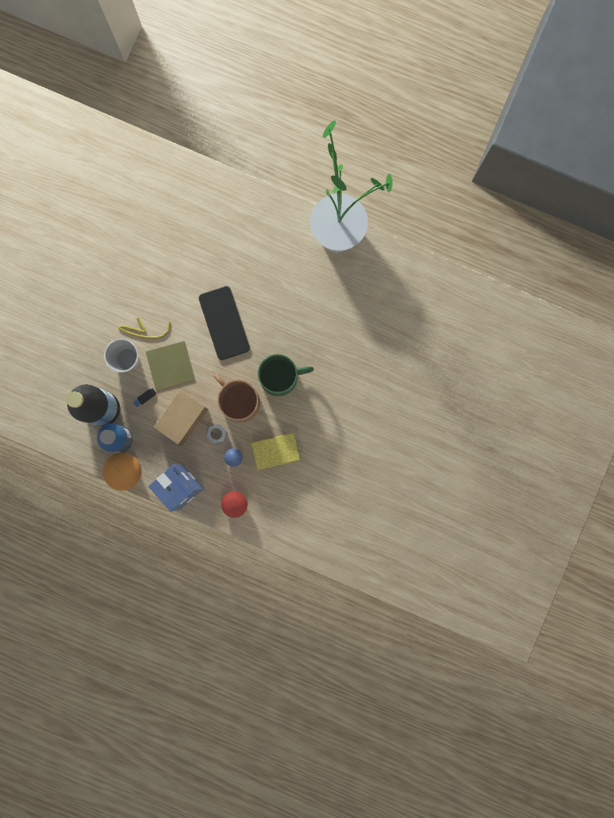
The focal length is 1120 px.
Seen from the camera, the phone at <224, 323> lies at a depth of 2.43m.
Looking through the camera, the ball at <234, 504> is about 2.36m away.
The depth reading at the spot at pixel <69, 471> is 3.37m.
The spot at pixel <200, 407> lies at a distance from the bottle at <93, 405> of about 0.24m.
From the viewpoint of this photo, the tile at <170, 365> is 2.43m away.
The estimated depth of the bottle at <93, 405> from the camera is 2.21m.
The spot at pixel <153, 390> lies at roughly 2.42m from the camera.
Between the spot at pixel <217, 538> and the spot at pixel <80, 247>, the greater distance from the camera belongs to the spot at pixel <217, 538>.
